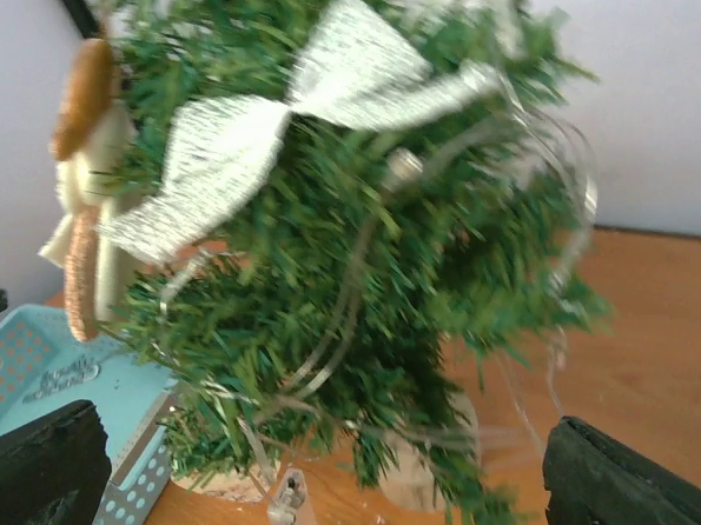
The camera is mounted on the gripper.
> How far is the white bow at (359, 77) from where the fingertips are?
95 millimetres in a straight line.
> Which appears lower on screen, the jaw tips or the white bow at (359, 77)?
In the photo, the jaw tips appear lower than the white bow at (359, 77).
